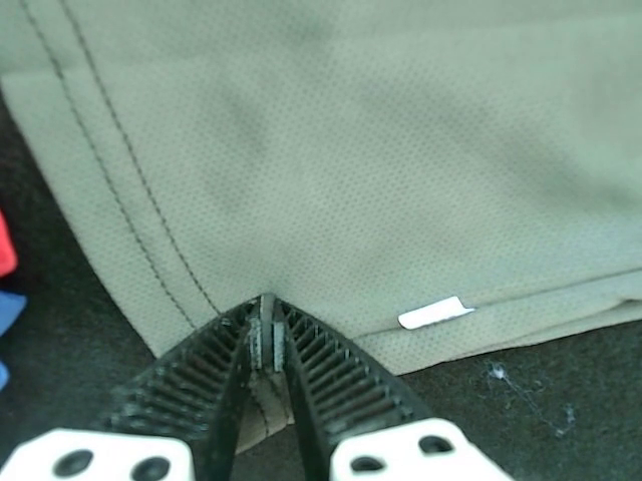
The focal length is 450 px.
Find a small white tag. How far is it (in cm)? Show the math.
Location: (431, 314)
Edges: (400, 325), (462, 304)
Size in the image = √((462 - 400)² + (325 - 304)²) = 65 px
Actual size ≈ 2.1 cm
Distance = focal length × actual size / size in the image = 450 × 2.1 / 65 = 14.5 cm
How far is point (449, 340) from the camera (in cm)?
14.7
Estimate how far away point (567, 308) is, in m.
0.15
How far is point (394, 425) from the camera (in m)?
0.09
